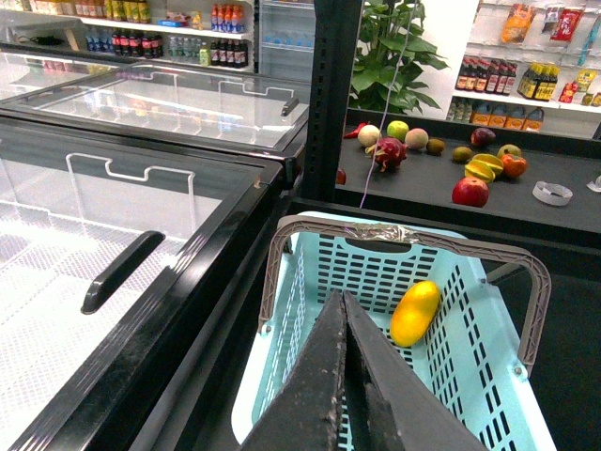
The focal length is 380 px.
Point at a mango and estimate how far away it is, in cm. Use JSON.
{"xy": [416, 311], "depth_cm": 60.8}
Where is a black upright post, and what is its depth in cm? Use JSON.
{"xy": [331, 95], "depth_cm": 78.7}
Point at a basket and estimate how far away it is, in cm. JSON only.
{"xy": [487, 375], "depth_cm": 42.8}
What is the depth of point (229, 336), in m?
0.58
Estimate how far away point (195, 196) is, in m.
0.91
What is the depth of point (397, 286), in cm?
65.8
